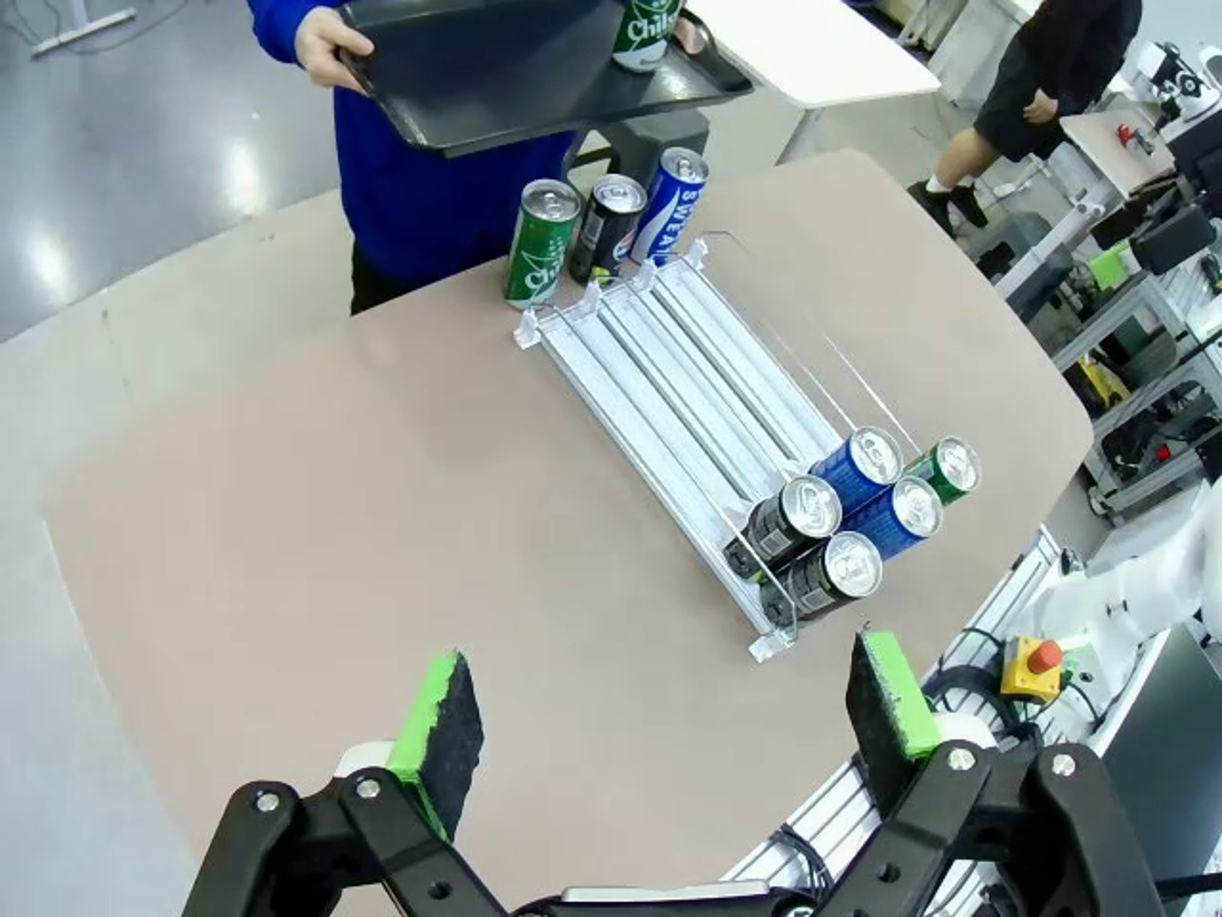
width of the green can seen at (548, 209)?
[A] 101mm
[B] 221mm
[C] 21mm
[D] 46mm
Answer: [D] 46mm
